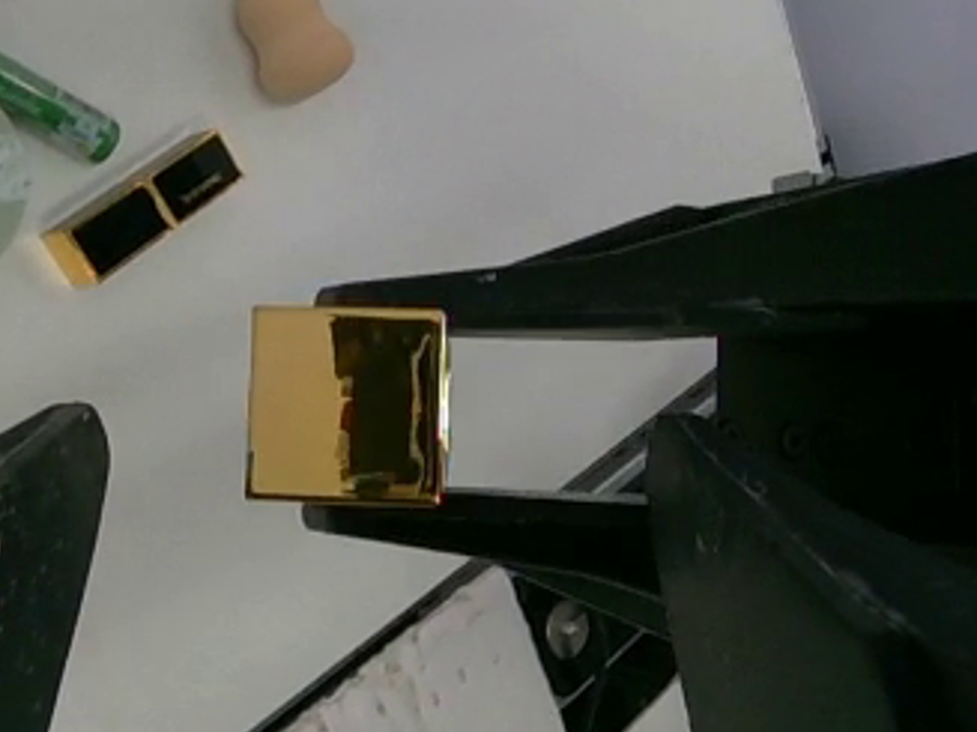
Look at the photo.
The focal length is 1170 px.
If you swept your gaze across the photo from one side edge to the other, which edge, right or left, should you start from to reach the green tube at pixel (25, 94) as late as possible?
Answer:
Right
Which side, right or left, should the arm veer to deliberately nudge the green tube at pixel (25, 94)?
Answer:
Left
